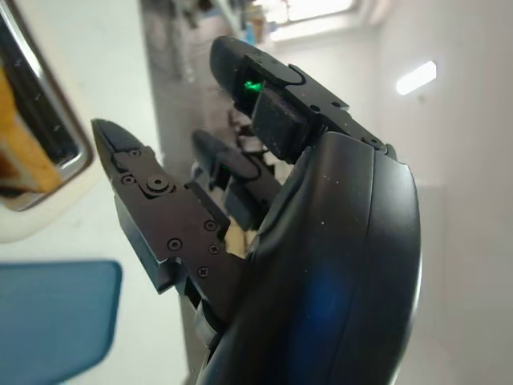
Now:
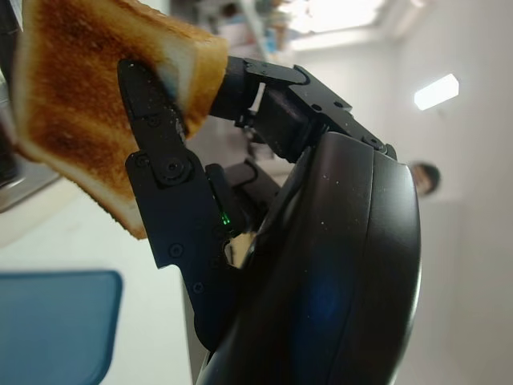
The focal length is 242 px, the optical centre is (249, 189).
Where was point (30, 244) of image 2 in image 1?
[35, 240]
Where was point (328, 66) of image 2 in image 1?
[310, 54]
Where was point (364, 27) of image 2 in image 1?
[341, 13]
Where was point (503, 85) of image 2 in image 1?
[478, 67]
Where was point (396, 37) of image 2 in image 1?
[374, 23]
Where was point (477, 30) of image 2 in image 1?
[451, 14]
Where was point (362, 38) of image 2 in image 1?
[340, 24]
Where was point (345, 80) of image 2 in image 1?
[327, 68]
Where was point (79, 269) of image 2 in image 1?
[81, 261]
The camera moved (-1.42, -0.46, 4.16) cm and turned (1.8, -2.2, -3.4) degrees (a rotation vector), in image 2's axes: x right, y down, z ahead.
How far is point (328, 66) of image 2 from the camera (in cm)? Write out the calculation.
Match in image 1: (310, 54)
Lens distortion: small
Corrected for the turn = (310, 54) rotated by (-1.8, 2.2, 3.4) degrees = (327, 66)
Parallax in x = 327 - 328 = -1 px, too small to triangulate
Depth by eye ≈ 381.4 cm
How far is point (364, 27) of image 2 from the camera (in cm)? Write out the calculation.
Match in image 1: (341, 13)
Lens distortion: small
Corrected for the turn = (341, 13) rotated by (-1.8, 2.2, 3.4) degrees = (360, 28)
Parallax in x = 360 - 364 = -4 px, too small to triangulate
Depth by eye ≈ 355.3 cm
